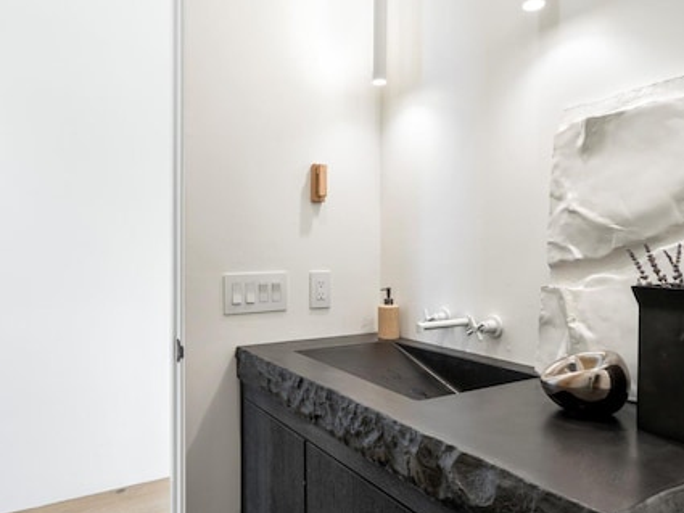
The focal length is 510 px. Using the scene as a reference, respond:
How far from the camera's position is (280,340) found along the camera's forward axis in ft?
5.43

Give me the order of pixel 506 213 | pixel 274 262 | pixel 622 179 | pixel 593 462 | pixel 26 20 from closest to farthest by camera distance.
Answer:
pixel 593 462, pixel 622 179, pixel 506 213, pixel 274 262, pixel 26 20

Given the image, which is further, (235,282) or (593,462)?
(235,282)

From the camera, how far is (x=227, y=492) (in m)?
1.57

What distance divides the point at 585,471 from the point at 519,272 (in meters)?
0.70

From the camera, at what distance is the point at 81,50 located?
2647mm

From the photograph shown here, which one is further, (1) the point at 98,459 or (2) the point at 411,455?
(1) the point at 98,459

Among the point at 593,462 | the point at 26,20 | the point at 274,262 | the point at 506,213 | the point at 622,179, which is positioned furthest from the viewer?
the point at 26,20

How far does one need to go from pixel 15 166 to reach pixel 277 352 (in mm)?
1880

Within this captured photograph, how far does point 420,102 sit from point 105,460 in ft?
8.04

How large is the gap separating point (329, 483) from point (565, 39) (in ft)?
3.74

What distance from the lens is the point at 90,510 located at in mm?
2517

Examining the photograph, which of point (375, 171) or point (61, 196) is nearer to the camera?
point (375, 171)

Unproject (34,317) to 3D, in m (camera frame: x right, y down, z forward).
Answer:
(-1.54, 0.30, 2.54)

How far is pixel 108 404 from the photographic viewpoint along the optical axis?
2752mm

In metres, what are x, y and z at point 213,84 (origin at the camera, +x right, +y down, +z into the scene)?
(-0.39, -0.53, 1.55)

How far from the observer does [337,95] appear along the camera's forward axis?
1.74 meters

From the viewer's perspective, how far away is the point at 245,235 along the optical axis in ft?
5.23

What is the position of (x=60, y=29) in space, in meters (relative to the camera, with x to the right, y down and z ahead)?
(-1.45, -1.17, 2.58)

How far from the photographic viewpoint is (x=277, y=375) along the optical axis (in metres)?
1.31

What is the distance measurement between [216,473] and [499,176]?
1.20 meters

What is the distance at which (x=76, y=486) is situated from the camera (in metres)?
2.63

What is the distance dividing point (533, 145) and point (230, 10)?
100 cm
